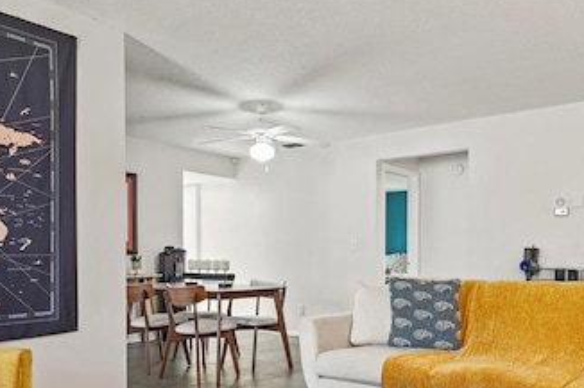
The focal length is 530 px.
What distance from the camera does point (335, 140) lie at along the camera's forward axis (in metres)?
6.31

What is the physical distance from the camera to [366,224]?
6.06 meters

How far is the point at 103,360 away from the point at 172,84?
7.45ft

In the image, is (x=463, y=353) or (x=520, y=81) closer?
(x=463, y=353)

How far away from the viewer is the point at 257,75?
163 inches

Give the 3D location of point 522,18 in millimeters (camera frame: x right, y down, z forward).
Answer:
(1328, -994, 3075)

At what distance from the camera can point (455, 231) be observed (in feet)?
19.9

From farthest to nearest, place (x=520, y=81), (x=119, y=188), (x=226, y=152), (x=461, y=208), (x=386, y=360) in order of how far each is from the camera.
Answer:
(x=226, y=152) > (x=461, y=208) > (x=520, y=81) > (x=119, y=188) > (x=386, y=360)

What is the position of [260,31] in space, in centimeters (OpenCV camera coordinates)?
(-17, -97, 336)

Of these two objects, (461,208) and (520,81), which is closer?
(520,81)

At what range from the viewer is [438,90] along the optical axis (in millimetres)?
4404

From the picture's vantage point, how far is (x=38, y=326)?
283cm

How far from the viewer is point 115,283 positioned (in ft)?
10.6

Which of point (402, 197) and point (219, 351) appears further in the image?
point (402, 197)

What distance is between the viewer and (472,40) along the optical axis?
3398 millimetres

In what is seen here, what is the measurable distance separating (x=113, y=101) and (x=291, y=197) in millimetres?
3738

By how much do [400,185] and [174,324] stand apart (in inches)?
153

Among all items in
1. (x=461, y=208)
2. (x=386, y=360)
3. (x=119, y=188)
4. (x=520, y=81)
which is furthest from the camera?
(x=461, y=208)

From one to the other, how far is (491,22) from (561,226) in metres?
2.30

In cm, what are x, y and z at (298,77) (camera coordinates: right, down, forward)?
(6, -87, 417)

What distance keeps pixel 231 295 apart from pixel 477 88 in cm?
259

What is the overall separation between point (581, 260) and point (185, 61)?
364cm

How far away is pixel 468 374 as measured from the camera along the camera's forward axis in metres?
2.46
